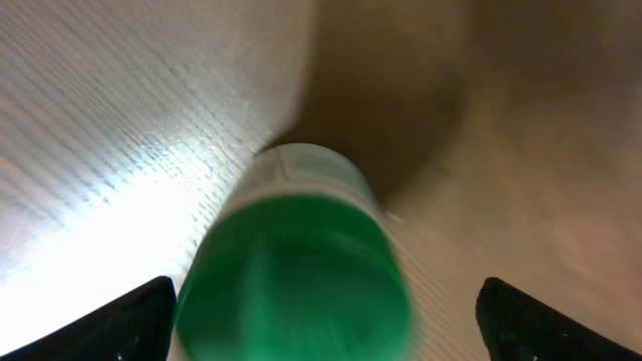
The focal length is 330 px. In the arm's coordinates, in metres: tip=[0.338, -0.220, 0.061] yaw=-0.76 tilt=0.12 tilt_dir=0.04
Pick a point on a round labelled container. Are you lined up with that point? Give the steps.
Round labelled container: pixel (293, 296)
Where the gripper would land: (320, 296)
Offset right in the image: about -0.007 m
Offset up in the image: about 0.011 m
Image right, in the arm's axes = (cos(yaw), sin(yaw)) = (cos(-0.76), sin(-0.76)) = (0.725, -0.689)
Image up, in the arm's axes = (-sin(yaw), cos(yaw)) = (0.689, 0.725)
Move = offset right * image right + offset up * image up = -0.007 * (0.725, -0.689) + 0.011 * (0.689, 0.725) = (0.003, 0.013) m
Goal = tip + move = (0.338, -0.220) + (0.003, 0.013) = (0.341, -0.207) m
Length of the move = sqrt(0.003^2 + 0.013^2) = 0.013 m
Lined up (within 0.02 m)? 0.013 < 0.02, so yes
